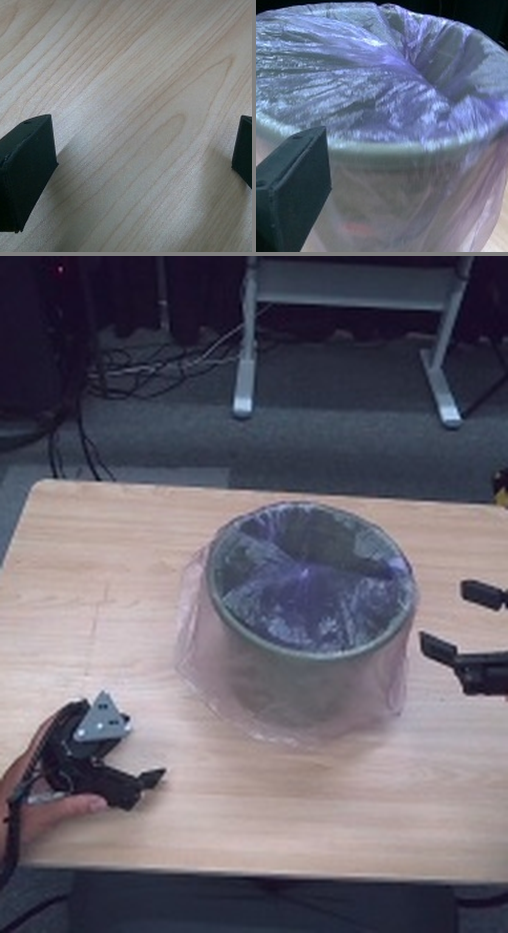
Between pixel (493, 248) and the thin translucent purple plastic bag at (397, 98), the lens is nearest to the thin translucent purple plastic bag at (397, 98).
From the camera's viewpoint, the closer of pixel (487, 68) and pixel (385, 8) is pixel (487, 68).
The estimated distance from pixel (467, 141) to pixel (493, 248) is 218 millimetres.
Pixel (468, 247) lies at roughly 197 millimetres from the camera.
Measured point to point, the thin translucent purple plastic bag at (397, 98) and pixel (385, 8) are 158 millimetres apart.
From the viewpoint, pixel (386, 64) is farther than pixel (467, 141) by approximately 68 millimetres.
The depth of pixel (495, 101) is 173 millimetres.
